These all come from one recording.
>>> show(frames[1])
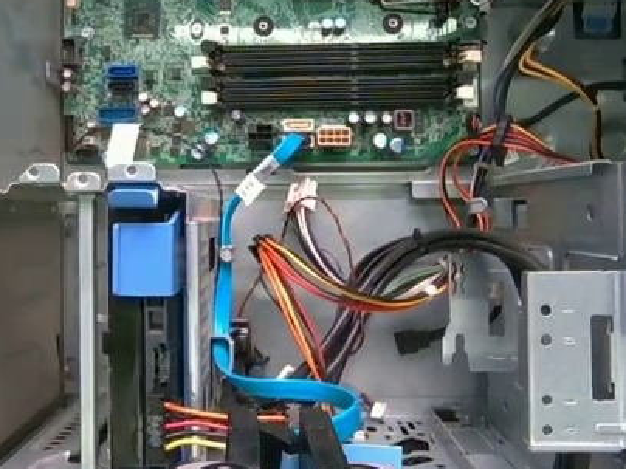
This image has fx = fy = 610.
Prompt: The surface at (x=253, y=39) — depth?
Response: 13.8 inches

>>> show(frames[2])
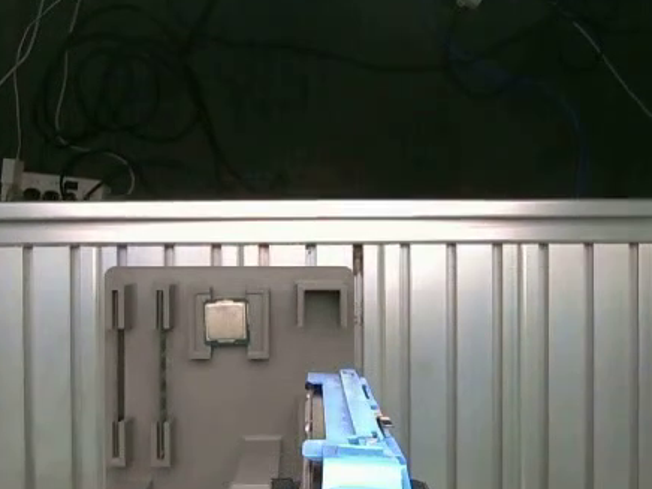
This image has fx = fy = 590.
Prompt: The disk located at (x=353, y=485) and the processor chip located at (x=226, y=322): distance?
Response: 14.2 inches

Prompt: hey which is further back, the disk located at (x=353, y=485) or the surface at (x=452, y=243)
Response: the surface at (x=452, y=243)

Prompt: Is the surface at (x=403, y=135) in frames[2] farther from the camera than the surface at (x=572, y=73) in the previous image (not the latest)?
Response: yes

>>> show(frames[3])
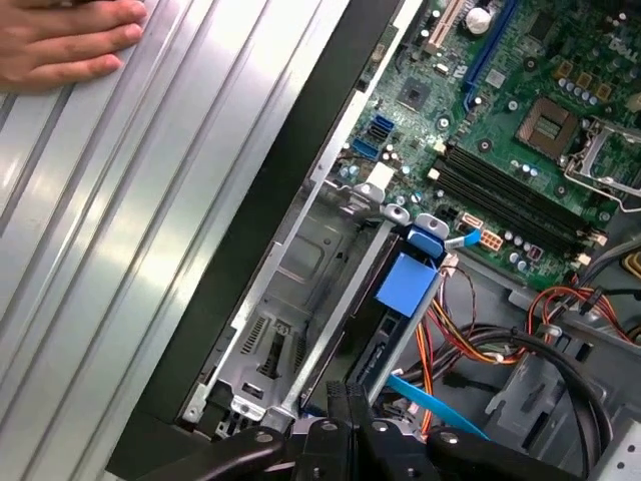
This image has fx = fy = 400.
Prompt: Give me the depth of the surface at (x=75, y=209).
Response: 13.6 inches

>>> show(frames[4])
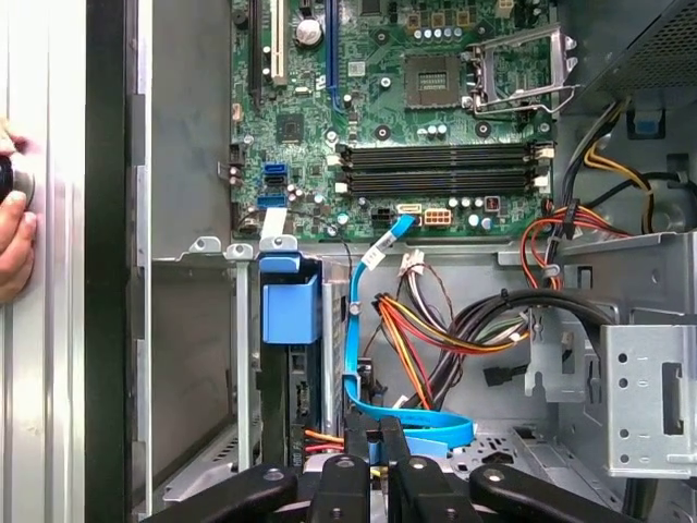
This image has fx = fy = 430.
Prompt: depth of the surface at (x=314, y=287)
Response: 7.7 inches

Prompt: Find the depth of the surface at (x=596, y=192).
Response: 12.5 inches

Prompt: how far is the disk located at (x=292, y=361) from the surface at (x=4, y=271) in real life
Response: 11.8 inches

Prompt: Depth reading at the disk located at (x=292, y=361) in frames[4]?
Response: 7.7 inches

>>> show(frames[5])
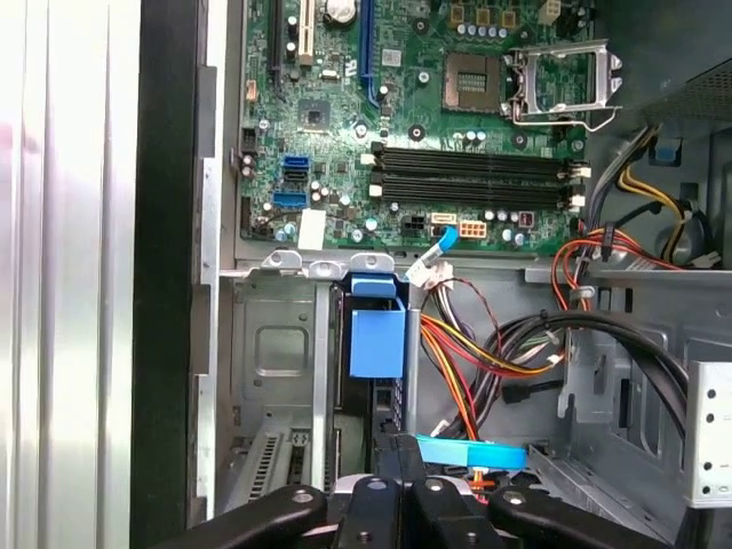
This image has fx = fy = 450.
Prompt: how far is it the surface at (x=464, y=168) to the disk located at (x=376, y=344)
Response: 7.2 inches

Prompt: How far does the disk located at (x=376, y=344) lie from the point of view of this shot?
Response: 6.9 inches

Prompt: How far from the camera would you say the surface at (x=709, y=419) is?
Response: 7.2 inches

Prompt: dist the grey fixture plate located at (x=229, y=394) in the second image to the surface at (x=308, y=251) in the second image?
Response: 5.4 inches

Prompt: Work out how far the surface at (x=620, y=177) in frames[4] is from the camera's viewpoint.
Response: 12.5 inches

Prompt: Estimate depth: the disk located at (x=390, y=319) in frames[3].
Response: 7.8 inches

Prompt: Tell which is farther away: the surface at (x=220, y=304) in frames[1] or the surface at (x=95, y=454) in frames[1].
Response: the surface at (x=220, y=304) in frames[1]

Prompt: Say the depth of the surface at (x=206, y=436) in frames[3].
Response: 7.3 inches

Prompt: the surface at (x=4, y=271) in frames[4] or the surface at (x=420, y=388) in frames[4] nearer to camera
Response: the surface at (x=420, y=388) in frames[4]

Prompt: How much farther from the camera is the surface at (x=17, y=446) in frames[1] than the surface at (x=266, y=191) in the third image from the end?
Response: 4.2 inches

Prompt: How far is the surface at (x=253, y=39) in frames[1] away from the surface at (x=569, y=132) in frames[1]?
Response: 7.6 inches

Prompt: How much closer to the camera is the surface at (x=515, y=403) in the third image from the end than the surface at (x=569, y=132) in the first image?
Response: 2.8 inches

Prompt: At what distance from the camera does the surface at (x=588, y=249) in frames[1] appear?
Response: 9.6 inches

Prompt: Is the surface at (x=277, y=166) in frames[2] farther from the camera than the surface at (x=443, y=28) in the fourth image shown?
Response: yes

